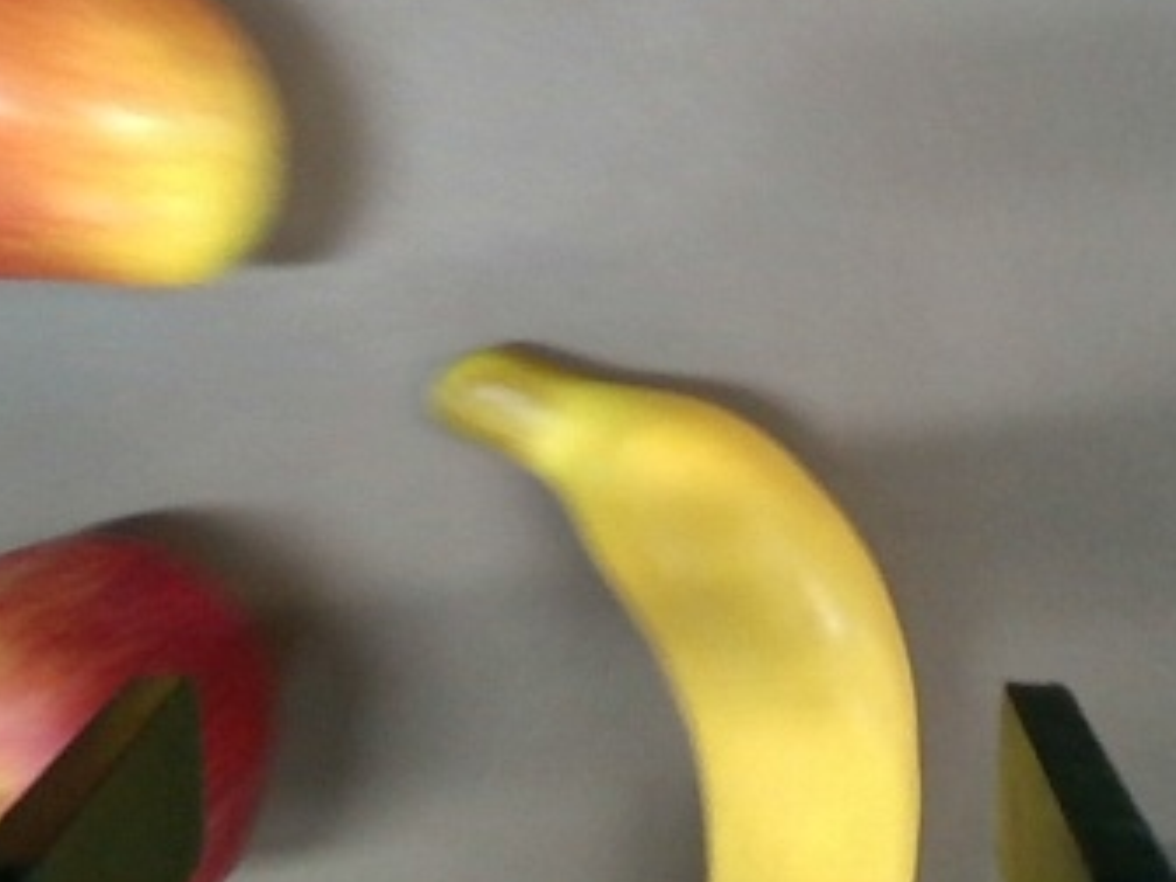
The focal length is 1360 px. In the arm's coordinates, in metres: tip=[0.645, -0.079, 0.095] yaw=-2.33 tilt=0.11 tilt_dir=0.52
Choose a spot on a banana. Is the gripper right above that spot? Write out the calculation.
Banana: pixel (754, 593)
Spot straight below the gripper: (656, 611)
Offset right in the picture ≈ 0.016 m
Offset up in the picture ≈ 0.004 m
Picture right, in the arm's axes = (cos(yaw), sin(yaw)) = (cos(-2.33), sin(-2.33)) = (-0.688, -0.725)
Picture up, in the arm's axes = (-sin(yaw), cos(yaw)) = (0.725, -0.688)
Move = offset right * picture right + offset up * picture up = 0.016 * (-0.688, -0.725) + 0.004 * (0.725, -0.688) = (-0.008, -0.014) m
Goal = tip + move = (0.645, -0.079) + (-0.008, -0.014) = (0.637, -0.093) m
Distance to move = sqrt((-0.008)^2 + (-0.014)^2) = 0.016 m
Lined up (within 0.02 m)? 0.016 < 0.02, so yes
